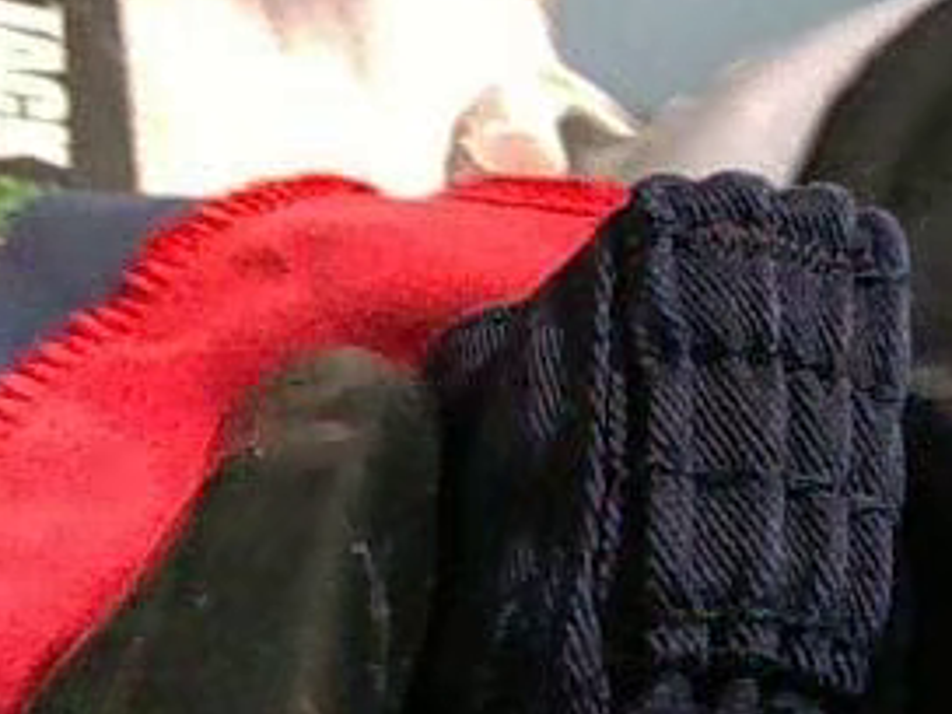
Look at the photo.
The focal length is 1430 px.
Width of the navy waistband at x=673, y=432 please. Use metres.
Approximately 0.028 m.
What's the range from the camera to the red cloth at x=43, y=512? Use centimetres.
Approximately 10.9 cm.
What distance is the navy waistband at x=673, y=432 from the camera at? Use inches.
Approximately 3.0 in.
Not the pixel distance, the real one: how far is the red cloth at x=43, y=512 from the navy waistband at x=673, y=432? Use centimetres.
Approximately 5.6 cm.
